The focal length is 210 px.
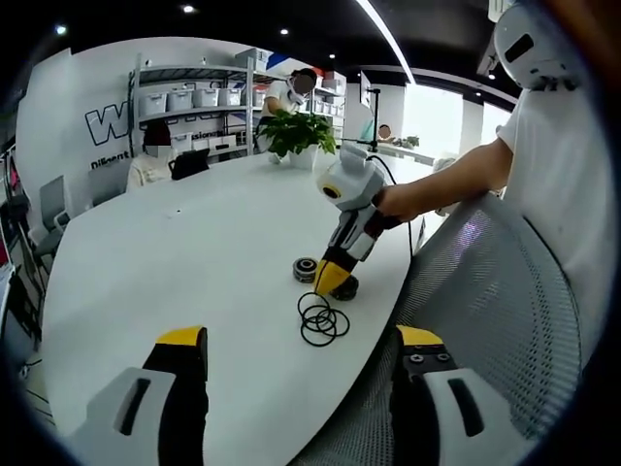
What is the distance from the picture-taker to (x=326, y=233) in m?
0.441

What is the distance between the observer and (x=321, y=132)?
861 mm

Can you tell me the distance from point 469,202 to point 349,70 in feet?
20.024

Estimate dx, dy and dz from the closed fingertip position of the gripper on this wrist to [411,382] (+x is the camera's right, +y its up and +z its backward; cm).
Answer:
(3.6, 0.3, 6.0)

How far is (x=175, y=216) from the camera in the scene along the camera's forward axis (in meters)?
0.502

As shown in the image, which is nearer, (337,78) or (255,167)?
(255,167)

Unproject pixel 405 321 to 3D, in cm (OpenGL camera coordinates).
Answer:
(14.7, -12.8, -26.3)

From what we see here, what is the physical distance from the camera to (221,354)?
0.195 m

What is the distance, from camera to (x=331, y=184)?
0.258 m

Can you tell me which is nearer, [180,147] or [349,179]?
[349,179]

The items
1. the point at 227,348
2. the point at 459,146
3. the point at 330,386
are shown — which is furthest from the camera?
the point at 459,146

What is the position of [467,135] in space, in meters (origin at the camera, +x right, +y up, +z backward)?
(4.260, 2.678, -3.710)

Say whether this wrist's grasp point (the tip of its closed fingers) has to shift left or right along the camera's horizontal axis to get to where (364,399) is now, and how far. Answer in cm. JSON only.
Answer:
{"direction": "right", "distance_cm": 5.9}

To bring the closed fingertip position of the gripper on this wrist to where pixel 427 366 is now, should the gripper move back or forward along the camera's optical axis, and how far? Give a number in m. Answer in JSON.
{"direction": "back", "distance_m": 0.053}

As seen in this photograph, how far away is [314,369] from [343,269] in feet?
0.410

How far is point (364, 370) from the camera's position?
0.647 ft

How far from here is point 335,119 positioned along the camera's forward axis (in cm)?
427.3

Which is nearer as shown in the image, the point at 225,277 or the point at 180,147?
the point at 225,277

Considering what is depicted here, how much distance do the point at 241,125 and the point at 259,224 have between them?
9.786 ft

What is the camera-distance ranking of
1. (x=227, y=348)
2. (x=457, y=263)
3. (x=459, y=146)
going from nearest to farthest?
(x=227, y=348) < (x=457, y=263) < (x=459, y=146)

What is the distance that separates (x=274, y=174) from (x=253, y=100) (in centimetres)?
227.7

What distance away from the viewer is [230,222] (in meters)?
0.472

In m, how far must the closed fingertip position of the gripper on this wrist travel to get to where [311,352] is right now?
0.119

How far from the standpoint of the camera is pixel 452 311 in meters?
0.183

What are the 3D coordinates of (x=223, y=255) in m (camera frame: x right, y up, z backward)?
(-0.155, -0.036, -0.359)

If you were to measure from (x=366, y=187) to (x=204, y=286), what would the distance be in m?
0.276

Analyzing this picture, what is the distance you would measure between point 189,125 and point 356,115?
457.3 centimetres
